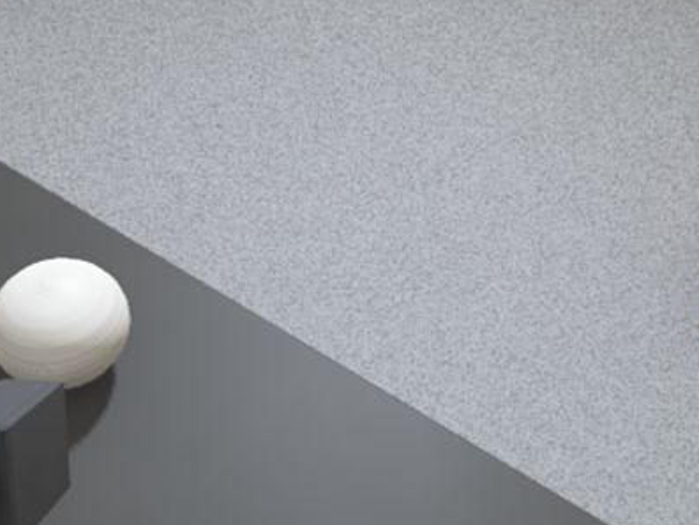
If I drew a straight line from the ball @ (59, 322) to point (678, 152), how long would it be in m?
2.04 m
Depth estimate for the ball @ (59, 322), please. Use m.
0.37 m
Could you estimate how far point (177, 439) is from the camera in m?
0.40 m
